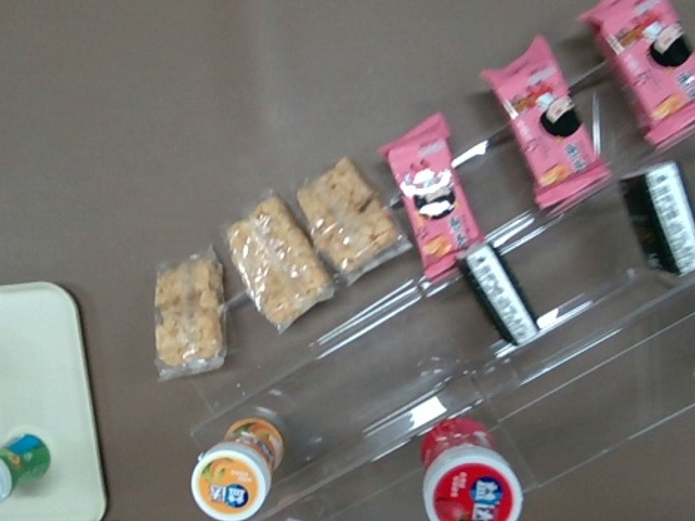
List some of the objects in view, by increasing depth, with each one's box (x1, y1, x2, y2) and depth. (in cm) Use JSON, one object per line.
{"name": "black rectangular package", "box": [459, 242, 539, 344], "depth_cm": 39.6}
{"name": "pink snack package", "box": [481, 36, 610, 209], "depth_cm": 45.4}
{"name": "pink snack package", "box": [380, 113, 483, 281], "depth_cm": 47.1}

